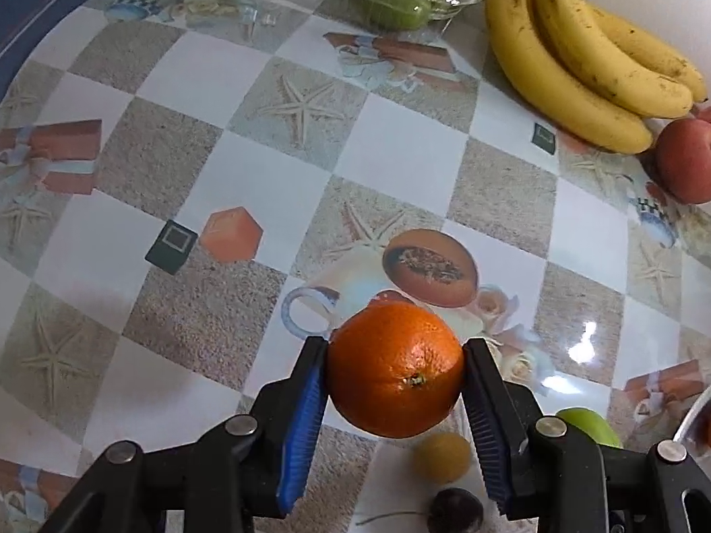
Distance of the small yellow fruit seen at (441,455) from the lens? A rough figure will do. Tell me briefly.
Along the camera's viewing axis, the small yellow fruit seen at (441,455) is 16 cm out.
Distance of the dark cherry-like fruit seen at (456,513) from the lens? A rough figure will do. Tell me briefly.
Along the camera's viewing axis, the dark cherry-like fruit seen at (456,513) is 15 cm out.
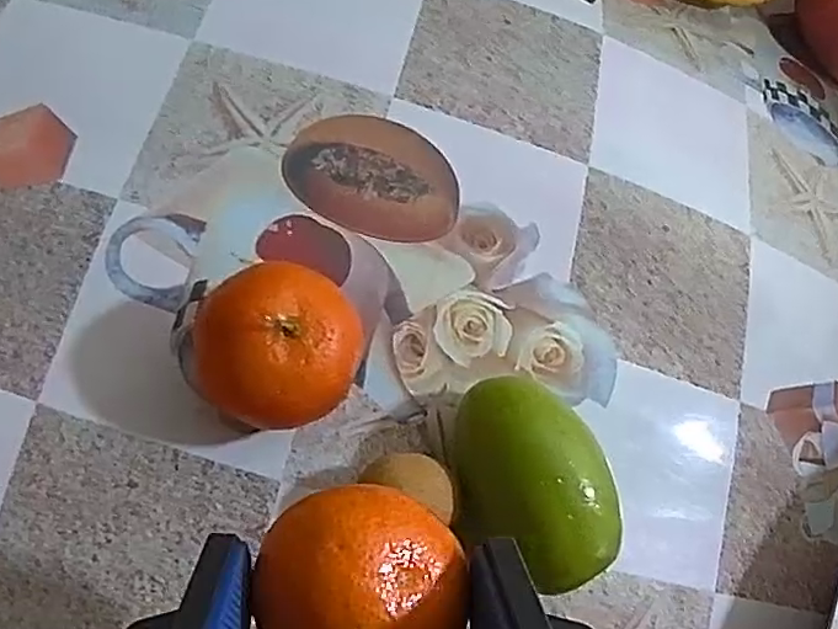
Distance of the orange seen at (362,580) from the lens? A rough figure will do. Tell me briefly.
Along the camera's viewing axis, the orange seen at (362,580) is 11 cm out.
Distance of the green fruit seen at (533,469) from the lens? A rough figure will do. Tell me briefly.
Along the camera's viewing axis, the green fruit seen at (533,469) is 17 cm out.
